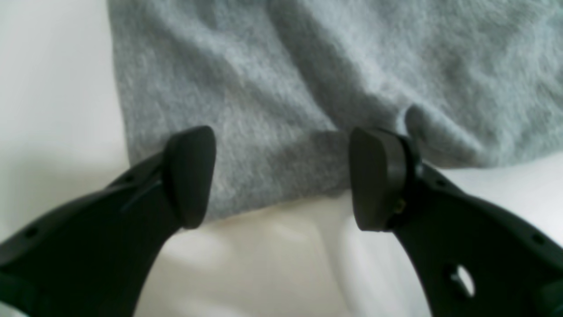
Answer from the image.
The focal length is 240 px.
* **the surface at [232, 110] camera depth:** 0.13m.
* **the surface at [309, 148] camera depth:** 0.12m.
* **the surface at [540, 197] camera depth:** 0.10m.
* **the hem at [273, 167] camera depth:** 0.13m.
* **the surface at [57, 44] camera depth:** 0.17m.
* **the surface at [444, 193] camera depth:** 0.06m.
